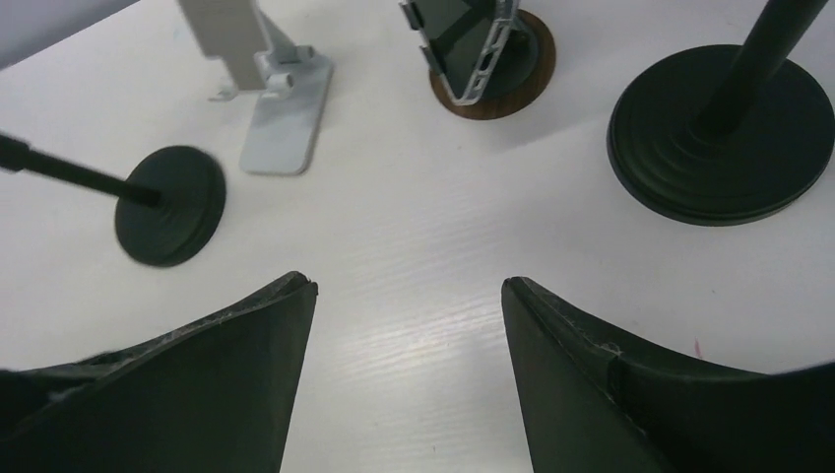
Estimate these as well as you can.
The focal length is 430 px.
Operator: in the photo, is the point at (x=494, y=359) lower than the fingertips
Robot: yes
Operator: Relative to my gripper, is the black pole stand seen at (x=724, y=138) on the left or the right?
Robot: right
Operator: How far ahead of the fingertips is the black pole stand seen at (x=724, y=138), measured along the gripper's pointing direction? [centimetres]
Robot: 11.5 cm
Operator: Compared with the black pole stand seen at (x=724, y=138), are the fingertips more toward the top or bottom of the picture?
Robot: bottom
